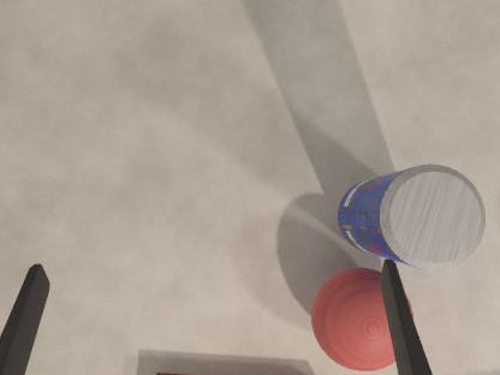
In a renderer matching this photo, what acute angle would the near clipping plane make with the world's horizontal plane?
3 degrees

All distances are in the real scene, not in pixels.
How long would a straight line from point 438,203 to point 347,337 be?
11.2 centimeters

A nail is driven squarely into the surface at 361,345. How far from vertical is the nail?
23 degrees

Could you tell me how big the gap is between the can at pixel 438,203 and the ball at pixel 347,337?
1.0 centimeters

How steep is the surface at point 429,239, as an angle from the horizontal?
0 degrees

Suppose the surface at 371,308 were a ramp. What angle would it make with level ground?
22 degrees

